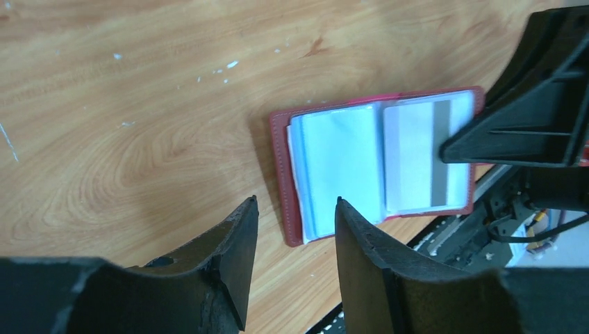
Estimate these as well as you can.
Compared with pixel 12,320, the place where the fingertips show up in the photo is higher.
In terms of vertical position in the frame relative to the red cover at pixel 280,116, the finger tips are further down.
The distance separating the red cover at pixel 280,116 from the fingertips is 8.5 centimetres.
